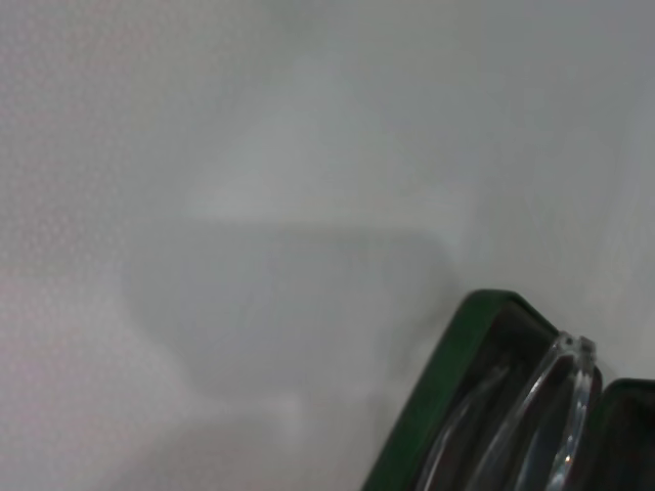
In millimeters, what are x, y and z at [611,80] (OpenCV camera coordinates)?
(107, -65, 243)

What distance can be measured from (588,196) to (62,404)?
0.19 metres

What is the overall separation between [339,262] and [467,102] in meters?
0.07

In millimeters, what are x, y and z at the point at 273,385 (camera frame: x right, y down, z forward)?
(-17, 38, 171)

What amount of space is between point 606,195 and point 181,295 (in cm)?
17.1

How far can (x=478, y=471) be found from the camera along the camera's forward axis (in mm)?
190

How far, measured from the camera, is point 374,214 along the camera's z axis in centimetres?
18.7

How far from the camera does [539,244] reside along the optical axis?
0.736 feet

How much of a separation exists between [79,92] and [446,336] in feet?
0.42

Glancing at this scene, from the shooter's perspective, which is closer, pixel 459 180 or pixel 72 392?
pixel 72 392

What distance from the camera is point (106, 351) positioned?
0.15m

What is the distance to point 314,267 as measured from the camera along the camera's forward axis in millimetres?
177

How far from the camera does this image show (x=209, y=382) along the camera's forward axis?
162 mm

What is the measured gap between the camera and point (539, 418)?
0.20m

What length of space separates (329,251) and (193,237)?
0.04 m

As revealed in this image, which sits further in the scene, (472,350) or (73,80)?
(472,350)

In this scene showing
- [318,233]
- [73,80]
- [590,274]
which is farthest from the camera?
[590,274]

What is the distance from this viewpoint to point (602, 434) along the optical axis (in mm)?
211

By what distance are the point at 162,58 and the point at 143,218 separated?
4.0 centimetres

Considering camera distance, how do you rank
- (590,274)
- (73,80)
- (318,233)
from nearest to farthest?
(73,80), (318,233), (590,274)

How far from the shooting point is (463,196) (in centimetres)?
20.5

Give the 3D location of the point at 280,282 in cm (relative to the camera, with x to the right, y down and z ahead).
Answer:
(-1.5, 1.0, 17.1)

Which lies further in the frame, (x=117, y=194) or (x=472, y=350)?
(x=472, y=350)
